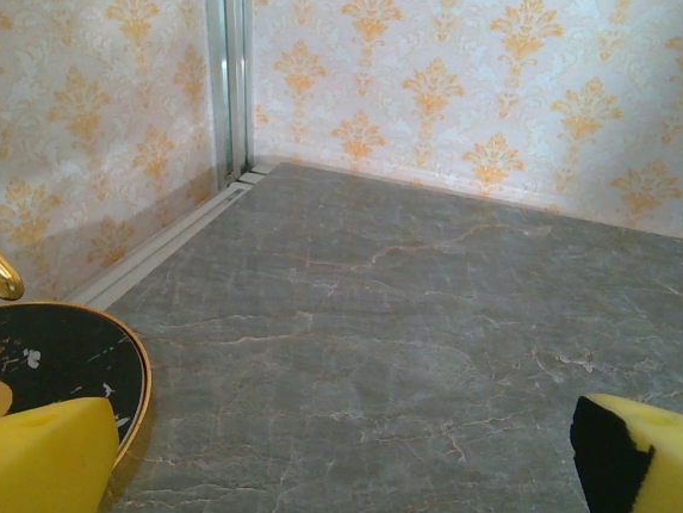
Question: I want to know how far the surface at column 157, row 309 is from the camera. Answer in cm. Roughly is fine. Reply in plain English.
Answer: In camera coordinates, the surface at column 157, row 309 has a depth of 30 centimeters.

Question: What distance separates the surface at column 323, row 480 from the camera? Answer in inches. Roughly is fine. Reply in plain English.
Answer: From the viewpoint of this photo, the surface at column 323, row 480 is 8 inches away.

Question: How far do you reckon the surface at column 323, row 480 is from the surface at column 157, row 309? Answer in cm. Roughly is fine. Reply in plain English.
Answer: The segment joining the surface at column 323, row 480 and the surface at column 157, row 309 has a length of 16 centimeters.

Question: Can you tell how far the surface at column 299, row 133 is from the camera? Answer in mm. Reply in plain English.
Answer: The surface at column 299, row 133 is at a depth of 531 millimeters.

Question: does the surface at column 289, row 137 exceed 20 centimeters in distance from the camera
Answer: Yes

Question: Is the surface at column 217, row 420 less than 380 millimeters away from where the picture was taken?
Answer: Yes

